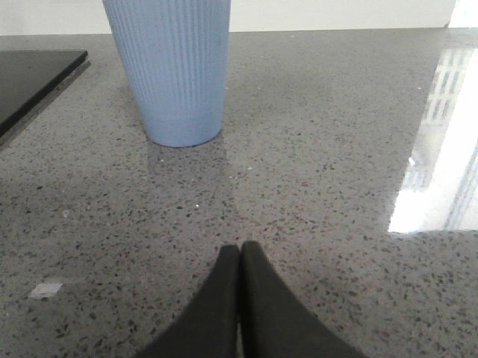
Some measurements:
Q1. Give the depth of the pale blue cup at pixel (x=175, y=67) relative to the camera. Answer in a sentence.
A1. Measured from the camera, the pale blue cup at pixel (x=175, y=67) is 20.9cm away.

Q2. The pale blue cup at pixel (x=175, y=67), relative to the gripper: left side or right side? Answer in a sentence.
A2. Relative to my fingers, the pale blue cup at pixel (x=175, y=67) is on my left.

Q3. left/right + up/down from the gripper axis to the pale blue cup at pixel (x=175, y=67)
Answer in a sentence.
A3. Aligning the claw with the pale blue cup at pixel (x=175, y=67) in the tool frame takes 3.7cm to the left and 5.3cm up.

